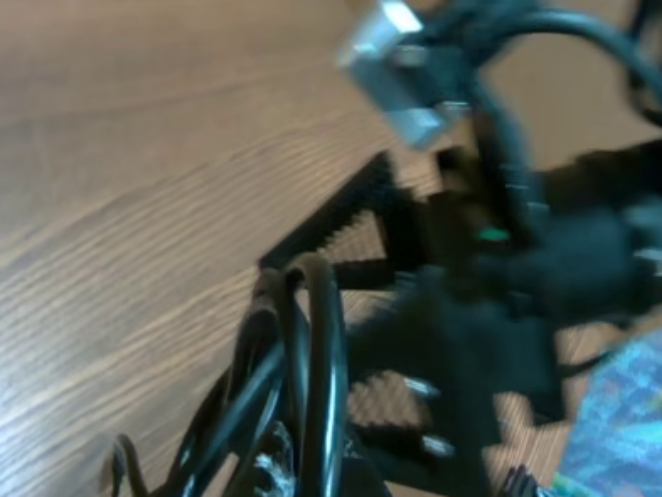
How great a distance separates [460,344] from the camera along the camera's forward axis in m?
0.132

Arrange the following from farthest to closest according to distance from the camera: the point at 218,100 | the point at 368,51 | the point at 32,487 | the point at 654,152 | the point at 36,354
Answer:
the point at 218,100
the point at 36,354
the point at 32,487
the point at 654,152
the point at 368,51

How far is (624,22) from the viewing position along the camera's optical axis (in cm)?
75.1

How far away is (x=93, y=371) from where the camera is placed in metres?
0.419

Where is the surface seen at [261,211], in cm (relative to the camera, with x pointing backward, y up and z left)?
(-60.9, 4.1, 7.7)

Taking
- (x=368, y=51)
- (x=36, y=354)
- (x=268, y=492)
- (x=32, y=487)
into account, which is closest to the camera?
(x=268, y=492)

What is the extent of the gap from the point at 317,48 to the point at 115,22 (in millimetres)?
328

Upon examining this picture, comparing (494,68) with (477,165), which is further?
(494,68)

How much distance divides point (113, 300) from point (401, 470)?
365mm

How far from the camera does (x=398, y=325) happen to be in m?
0.137

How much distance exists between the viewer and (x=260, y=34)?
0.774 metres

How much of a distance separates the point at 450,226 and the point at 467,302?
37mm

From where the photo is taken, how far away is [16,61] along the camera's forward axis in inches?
20.09

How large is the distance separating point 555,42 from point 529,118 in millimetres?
117

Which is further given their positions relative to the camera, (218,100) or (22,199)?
(218,100)

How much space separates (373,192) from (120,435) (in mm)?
295

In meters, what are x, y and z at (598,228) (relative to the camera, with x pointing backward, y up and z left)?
(-0.169, 0.006, -0.082)

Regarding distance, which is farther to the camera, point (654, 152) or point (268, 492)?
point (654, 152)

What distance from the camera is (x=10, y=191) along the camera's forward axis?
44.8 cm

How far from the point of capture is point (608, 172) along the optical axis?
0.176 metres

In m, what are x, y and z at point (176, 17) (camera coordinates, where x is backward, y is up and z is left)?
(-0.681, 0.289, 0.195)

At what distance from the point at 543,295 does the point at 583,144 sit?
792 millimetres

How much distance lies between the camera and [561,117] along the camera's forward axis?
84.6 centimetres
